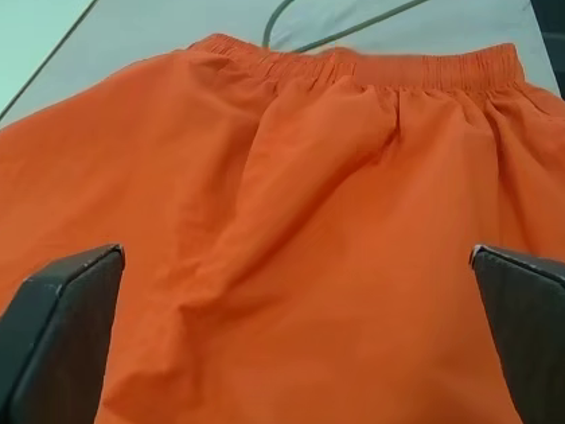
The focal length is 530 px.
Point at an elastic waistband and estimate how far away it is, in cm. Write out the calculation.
Location: (488, 67)
Edges: (231, 58), (520, 68)
Size in pixels = sqrt((520 - 231)^2 + (68 - 58)^2) = 289 px
Physical size: about 16.2 cm
Distance = focal length * physical size / size in pixels = 530 * 16.2 / 289 = 29.7 cm
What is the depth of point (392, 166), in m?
0.246
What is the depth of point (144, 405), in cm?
18.9
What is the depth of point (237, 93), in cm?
29.7
